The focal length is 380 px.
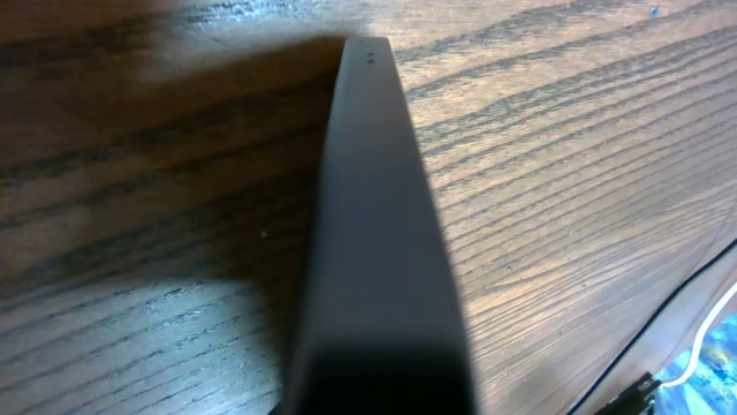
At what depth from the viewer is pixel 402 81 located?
82 mm

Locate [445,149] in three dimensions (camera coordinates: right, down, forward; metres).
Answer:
(0.020, -0.016, 0.099)

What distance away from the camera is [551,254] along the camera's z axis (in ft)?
0.547

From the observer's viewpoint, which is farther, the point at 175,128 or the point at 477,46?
the point at 477,46

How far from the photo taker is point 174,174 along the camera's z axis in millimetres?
68

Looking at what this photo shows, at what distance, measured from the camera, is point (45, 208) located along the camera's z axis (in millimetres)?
60

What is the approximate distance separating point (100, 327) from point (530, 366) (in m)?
0.239

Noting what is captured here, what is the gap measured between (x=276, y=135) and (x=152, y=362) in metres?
0.062

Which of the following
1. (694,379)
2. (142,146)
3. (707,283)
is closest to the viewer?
(142,146)

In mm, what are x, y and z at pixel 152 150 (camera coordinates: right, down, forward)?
(-37, -10, 64)

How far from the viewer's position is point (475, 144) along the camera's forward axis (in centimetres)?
10.4

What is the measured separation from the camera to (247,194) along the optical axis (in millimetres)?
77

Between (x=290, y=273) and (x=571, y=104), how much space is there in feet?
0.328

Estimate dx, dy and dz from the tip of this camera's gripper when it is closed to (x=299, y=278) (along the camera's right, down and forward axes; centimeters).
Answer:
(-1.7, -1.6, 0.1)

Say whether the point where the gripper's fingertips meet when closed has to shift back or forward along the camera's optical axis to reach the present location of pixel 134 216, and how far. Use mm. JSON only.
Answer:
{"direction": "back", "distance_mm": 27}

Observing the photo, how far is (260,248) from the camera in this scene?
0.282ft

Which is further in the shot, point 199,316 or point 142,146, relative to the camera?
point 199,316

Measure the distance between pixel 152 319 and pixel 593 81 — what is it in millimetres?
140

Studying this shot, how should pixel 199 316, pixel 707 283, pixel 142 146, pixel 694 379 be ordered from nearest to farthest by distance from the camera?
pixel 142 146 < pixel 199 316 < pixel 707 283 < pixel 694 379

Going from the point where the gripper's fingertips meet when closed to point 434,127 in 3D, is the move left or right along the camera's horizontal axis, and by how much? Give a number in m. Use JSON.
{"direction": "right", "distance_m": 0.017}

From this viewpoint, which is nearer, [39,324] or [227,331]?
[39,324]

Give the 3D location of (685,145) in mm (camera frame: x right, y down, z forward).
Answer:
(156, -31, 183)

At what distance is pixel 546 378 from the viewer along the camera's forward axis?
27.5 cm

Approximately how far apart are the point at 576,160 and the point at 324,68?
0.107 metres

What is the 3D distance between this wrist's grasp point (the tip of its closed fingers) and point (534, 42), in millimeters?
88

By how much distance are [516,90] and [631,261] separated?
0.191 metres

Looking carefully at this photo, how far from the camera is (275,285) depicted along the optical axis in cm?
9.4
